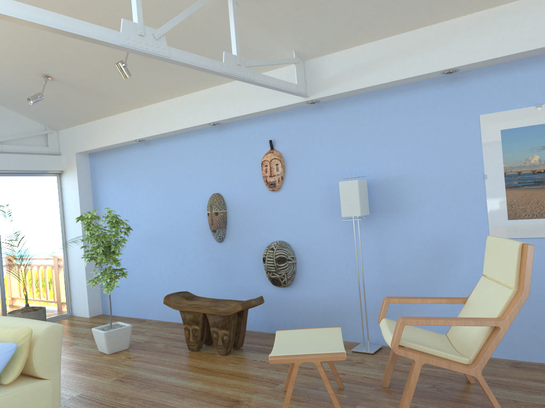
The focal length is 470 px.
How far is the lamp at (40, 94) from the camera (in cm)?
503.1
